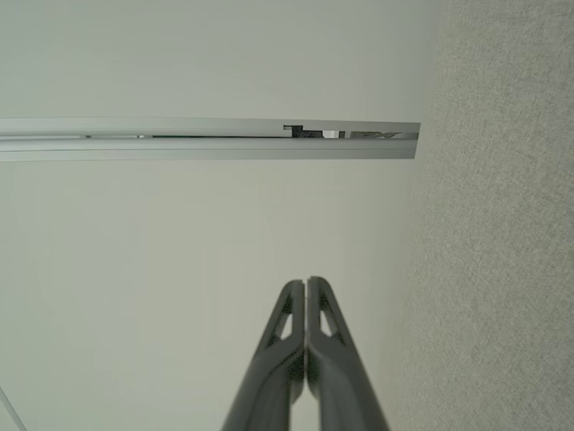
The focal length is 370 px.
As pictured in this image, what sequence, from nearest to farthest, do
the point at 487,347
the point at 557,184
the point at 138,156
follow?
1. the point at 557,184
2. the point at 487,347
3. the point at 138,156

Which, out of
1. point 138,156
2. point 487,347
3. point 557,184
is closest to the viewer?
point 557,184

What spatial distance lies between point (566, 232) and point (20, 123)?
0.638m

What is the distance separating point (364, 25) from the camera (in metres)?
0.483

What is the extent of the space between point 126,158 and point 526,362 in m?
0.541

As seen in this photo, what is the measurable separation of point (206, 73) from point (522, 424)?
0.498m

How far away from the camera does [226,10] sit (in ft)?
1.550

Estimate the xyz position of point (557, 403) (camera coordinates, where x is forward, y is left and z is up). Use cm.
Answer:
(17.2, -13.4, -9.3)

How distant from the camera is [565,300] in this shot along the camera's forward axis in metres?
0.173

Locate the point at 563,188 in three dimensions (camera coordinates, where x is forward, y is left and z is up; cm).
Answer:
(17.9, -13.9, 1.4)

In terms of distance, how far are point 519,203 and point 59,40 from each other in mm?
553

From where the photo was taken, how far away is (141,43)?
1.594 feet

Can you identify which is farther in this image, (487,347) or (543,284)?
(487,347)

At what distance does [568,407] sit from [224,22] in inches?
19.95

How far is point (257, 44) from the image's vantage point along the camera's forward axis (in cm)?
48.9

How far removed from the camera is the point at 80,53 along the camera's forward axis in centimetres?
49.0

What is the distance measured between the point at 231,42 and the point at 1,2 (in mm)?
287

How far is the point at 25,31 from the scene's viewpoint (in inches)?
18.76

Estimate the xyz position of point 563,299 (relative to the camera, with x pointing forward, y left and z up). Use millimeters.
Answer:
(174, -136, -42)

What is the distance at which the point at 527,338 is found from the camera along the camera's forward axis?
0.655ft

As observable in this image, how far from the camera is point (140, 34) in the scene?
0.481 metres

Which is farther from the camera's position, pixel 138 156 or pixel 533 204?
pixel 138 156

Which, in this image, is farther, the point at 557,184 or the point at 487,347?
the point at 487,347
